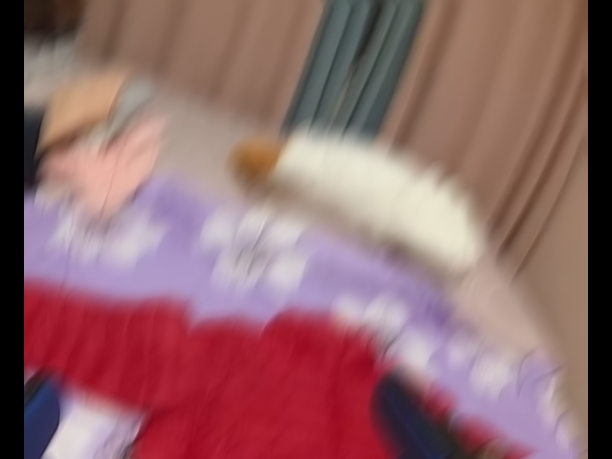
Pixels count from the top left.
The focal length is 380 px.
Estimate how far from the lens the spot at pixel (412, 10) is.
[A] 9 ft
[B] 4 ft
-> [B] 4 ft
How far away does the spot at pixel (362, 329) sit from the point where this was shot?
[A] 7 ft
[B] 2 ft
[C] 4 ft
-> [B] 2 ft
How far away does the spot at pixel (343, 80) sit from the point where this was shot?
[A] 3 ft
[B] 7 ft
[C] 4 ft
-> [C] 4 ft
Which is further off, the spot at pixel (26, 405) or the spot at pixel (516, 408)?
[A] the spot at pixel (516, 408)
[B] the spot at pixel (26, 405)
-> [A] the spot at pixel (516, 408)
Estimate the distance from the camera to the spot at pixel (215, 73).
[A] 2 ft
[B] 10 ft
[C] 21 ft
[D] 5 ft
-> [D] 5 ft
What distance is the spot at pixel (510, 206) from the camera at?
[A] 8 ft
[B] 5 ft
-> [B] 5 ft
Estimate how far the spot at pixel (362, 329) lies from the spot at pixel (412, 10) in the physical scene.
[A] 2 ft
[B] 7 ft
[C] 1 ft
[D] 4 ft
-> [D] 4 ft
